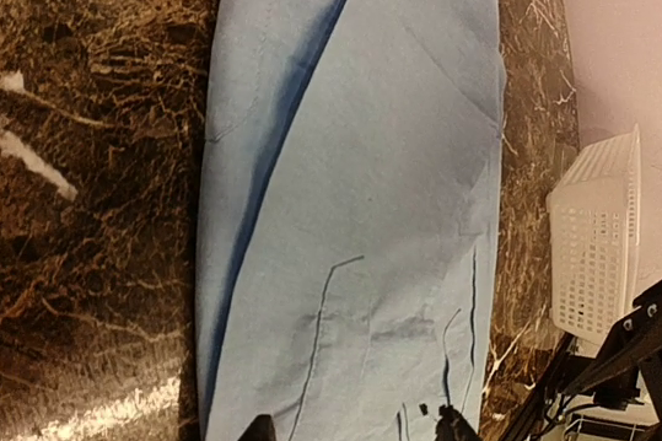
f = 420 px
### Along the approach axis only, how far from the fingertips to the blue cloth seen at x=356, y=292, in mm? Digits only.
105

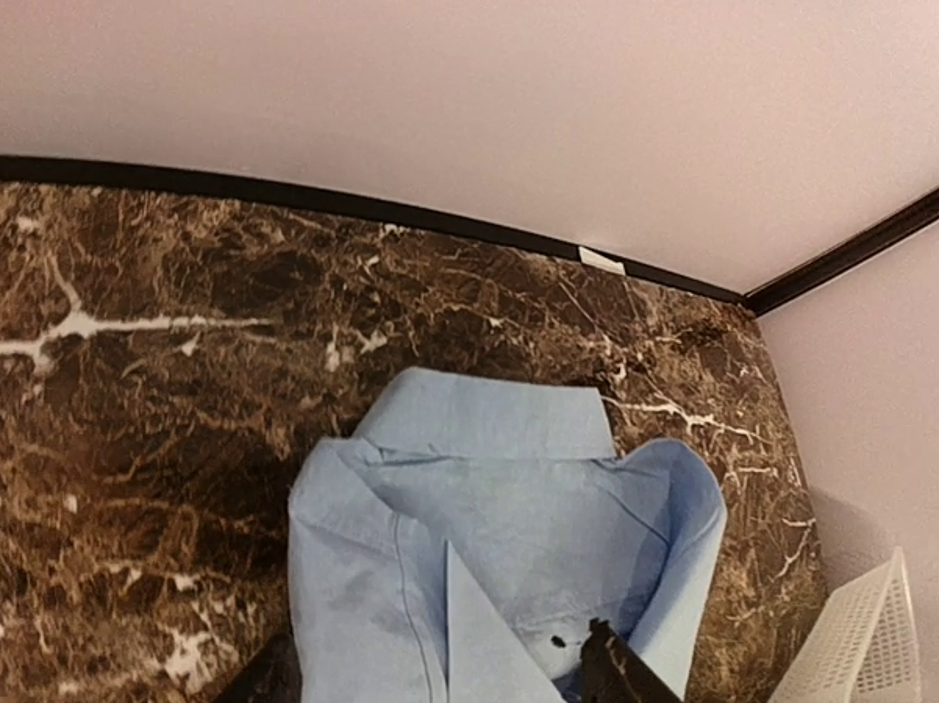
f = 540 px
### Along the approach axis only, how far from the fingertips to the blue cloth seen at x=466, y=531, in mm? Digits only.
155

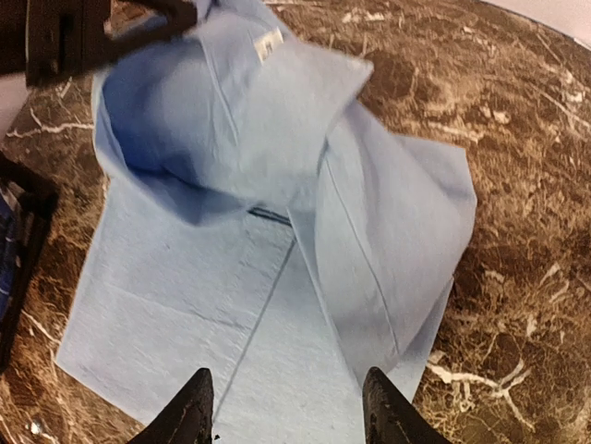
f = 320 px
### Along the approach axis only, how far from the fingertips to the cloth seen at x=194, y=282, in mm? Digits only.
117

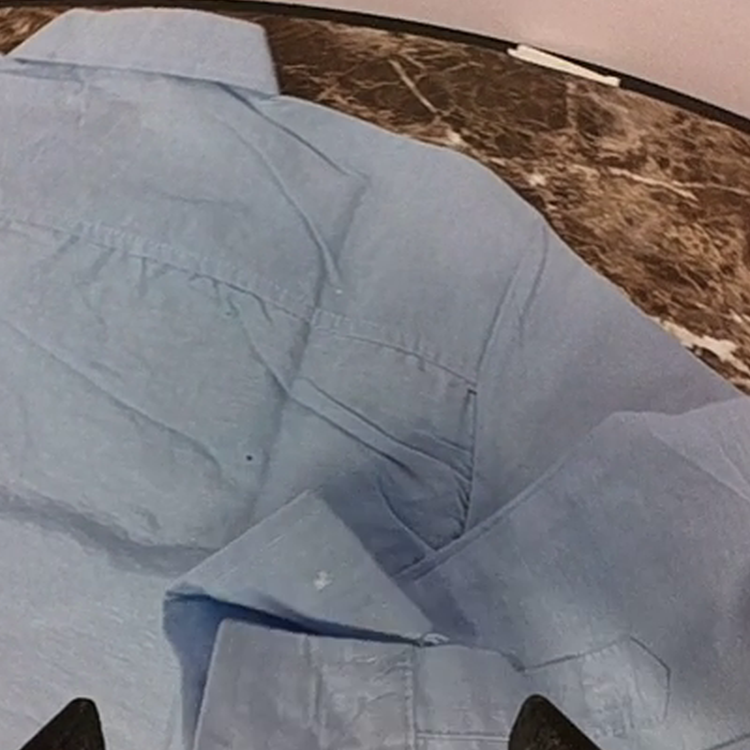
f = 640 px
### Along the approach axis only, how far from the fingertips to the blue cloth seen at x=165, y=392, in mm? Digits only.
155

